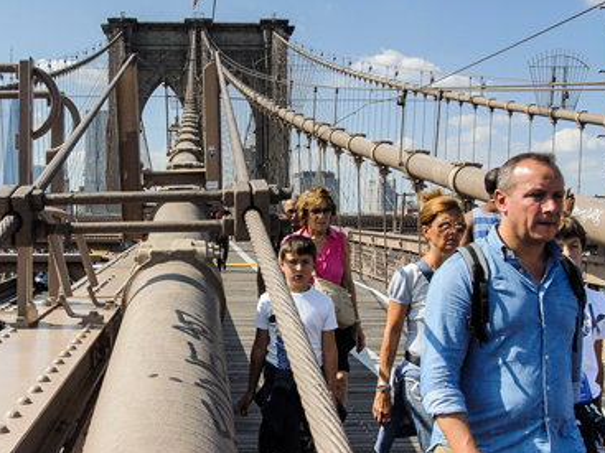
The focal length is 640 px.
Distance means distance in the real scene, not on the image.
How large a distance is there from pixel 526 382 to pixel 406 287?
0.89 m

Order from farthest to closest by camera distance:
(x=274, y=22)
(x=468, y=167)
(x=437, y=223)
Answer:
(x=274, y=22)
(x=468, y=167)
(x=437, y=223)

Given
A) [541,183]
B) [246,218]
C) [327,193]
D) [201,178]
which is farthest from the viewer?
[201,178]

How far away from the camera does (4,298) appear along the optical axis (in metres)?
12.9

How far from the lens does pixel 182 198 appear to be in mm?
2257

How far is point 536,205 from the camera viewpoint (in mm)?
1490

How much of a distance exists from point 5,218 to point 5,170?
32.7 ft

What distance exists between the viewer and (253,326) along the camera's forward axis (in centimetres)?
637

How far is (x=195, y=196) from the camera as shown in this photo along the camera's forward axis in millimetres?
2259

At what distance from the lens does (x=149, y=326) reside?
5.91 ft

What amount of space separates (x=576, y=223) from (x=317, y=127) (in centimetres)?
753

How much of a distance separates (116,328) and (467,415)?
1.90m

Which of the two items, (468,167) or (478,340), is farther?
(468,167)

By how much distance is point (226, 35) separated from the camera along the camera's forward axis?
98.9 feet

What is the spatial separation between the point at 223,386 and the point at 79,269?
484cm

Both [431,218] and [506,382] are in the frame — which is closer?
[506,382]

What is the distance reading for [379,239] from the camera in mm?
11077

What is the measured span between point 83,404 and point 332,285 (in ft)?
3.58

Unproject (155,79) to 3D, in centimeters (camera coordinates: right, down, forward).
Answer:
(-717, -717, 3073)

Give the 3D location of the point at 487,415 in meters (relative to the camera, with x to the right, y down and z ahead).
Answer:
(0.42, 0.43, 1.52)

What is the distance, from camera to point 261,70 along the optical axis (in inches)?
1189

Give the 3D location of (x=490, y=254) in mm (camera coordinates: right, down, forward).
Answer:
(432, 66, 1553)
